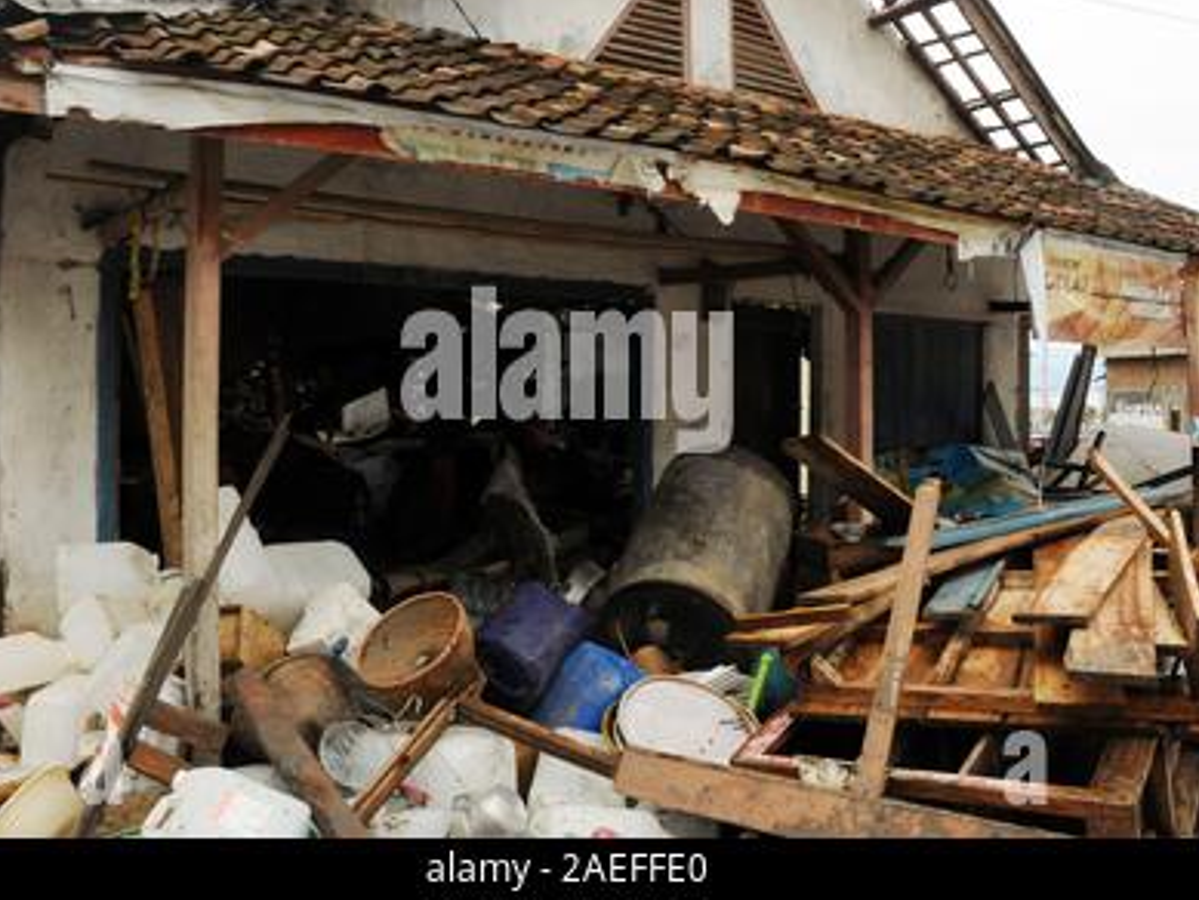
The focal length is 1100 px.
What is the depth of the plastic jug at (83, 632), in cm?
564.1
